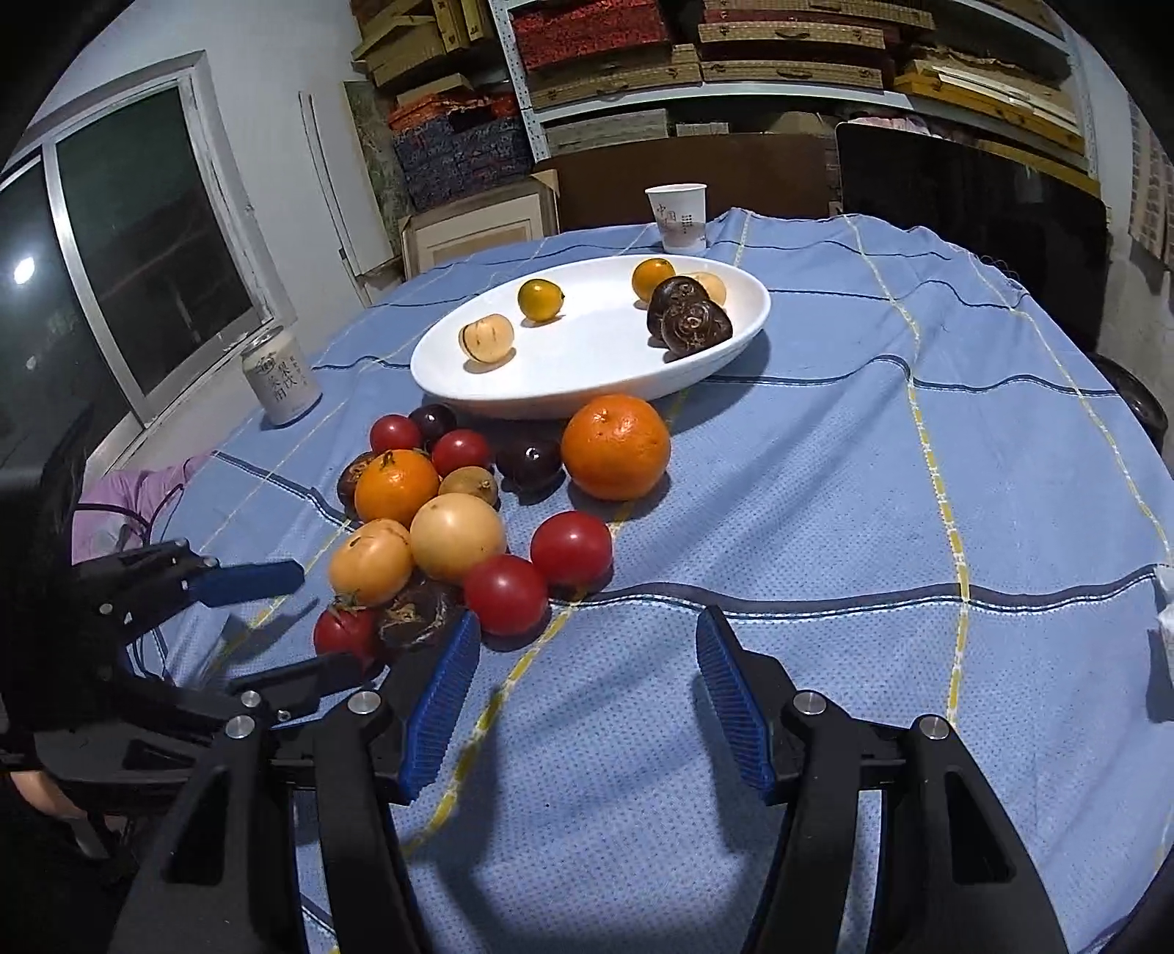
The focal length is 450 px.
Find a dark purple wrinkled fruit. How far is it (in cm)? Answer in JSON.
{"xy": [679, 289], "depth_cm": 27.0}
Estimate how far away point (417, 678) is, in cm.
8.5
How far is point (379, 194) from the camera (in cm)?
129.6
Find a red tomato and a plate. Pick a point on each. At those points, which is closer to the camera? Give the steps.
Red tomato: at (503, 588), depth ~ 15.4 cm
Plate: at (596, 349), depth ~ 30.9 cm
Compare the depths: 15.4 < 30.9
Answer: red tomato
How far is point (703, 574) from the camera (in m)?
0.165
